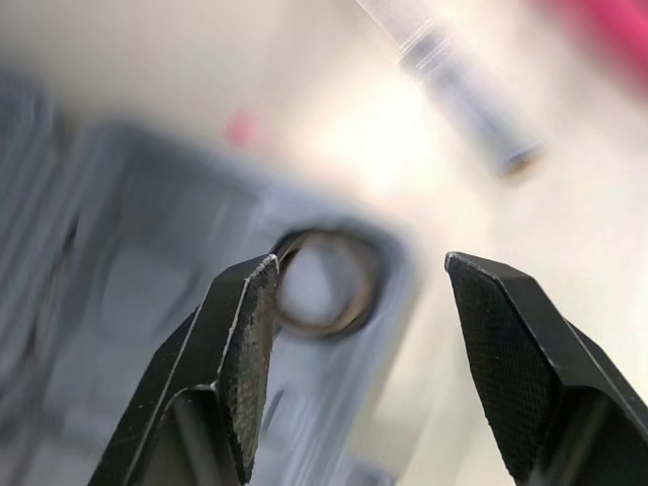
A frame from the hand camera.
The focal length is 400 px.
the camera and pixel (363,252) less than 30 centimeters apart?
yep

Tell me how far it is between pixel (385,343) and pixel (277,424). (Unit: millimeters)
around 51 millimeters

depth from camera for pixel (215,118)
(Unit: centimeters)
around 15.0 centimeters

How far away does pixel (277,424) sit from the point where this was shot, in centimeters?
around 14.8 centimeters

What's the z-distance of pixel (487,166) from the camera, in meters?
around 0.165 meters

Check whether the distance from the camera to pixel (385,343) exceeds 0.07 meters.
yep

